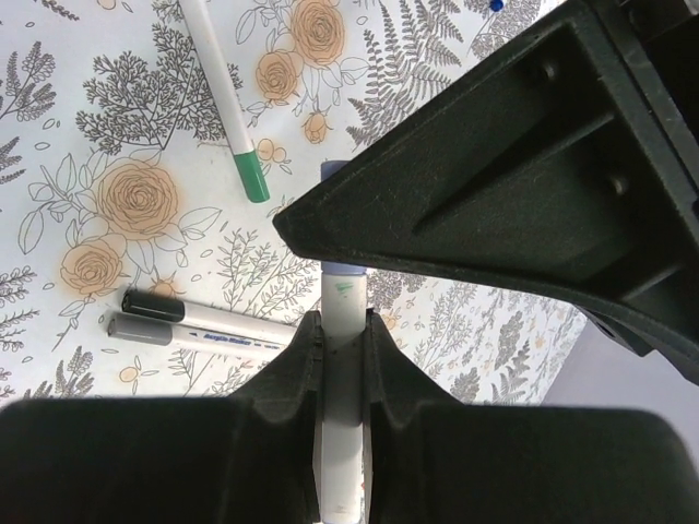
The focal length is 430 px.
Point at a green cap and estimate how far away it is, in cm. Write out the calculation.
Location: (248, 164)
Opposite edges: (244, 154), (261, 203)
Apparent size = sqrt((261 - 244)**2 + (203 - 154)**2) = 52 px
Physical size ~ 3.0 cm
Distance = focal length * physical size / apparent size = 430 * 3.0 / 52 = 24.8 cm
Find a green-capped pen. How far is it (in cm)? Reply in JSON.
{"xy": [192, 15], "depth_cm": 21.5}
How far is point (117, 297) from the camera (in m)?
0.23
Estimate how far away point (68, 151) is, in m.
0.20
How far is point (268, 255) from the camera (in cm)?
27.7
